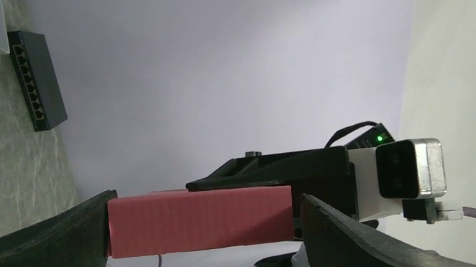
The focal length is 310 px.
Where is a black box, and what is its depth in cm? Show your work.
Position in the image: (31, 59)
Endpoints: (23, 30), (51, 128)
Span in the image = sqrt((51 - 23)^2 + (128 - 30)^2) = 102 px
Real span ≈ 15.8 cm
Depth = focal length * real span / span in the image = 310 * 15.8 / 102 = 48.0 cm
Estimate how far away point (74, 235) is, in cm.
10.3
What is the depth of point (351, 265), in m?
0.091
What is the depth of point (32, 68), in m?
0.496
